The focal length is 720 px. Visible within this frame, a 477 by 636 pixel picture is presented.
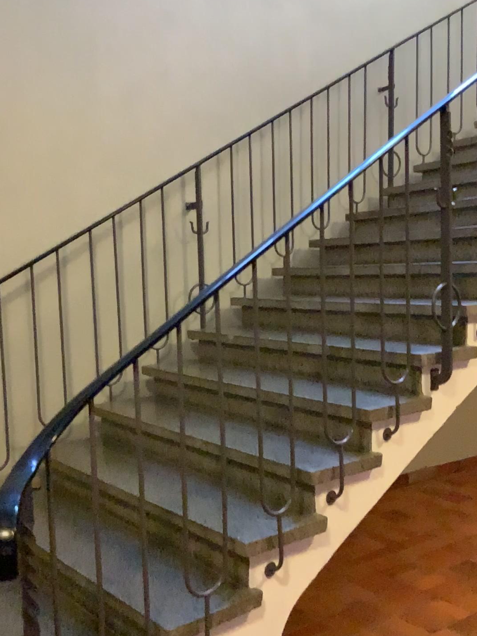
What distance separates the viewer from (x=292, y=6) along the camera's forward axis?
4.53 meters

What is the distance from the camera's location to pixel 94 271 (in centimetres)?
377

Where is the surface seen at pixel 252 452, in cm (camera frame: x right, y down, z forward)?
(5, 53, 281)

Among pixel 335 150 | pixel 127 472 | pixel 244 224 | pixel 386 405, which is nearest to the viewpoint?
pixel 386 405

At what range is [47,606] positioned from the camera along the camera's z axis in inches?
65.7

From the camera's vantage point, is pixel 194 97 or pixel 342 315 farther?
pixel 194 97

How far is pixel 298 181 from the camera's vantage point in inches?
181

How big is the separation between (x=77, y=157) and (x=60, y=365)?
1072 mm

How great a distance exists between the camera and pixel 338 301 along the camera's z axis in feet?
10.5

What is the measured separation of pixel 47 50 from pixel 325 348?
80.2 inches

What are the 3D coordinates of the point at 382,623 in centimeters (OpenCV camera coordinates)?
(66, 140, 323)

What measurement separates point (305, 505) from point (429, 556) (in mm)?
1902

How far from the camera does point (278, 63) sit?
4492mm

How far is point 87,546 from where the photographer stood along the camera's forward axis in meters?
2.48

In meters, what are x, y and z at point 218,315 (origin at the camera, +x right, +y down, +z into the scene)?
(-0.12, -0.02, 4.10)

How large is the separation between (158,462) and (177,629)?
39.4 inches

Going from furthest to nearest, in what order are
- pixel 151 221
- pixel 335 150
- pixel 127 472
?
pixel 335 150 → pixel 151 221 → pixel 127 472

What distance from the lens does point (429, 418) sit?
2.74 m

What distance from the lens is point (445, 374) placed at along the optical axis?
109 inches

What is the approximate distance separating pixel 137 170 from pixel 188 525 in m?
2.18

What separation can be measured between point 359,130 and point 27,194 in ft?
7.61

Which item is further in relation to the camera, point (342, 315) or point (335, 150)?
point (335, 150)
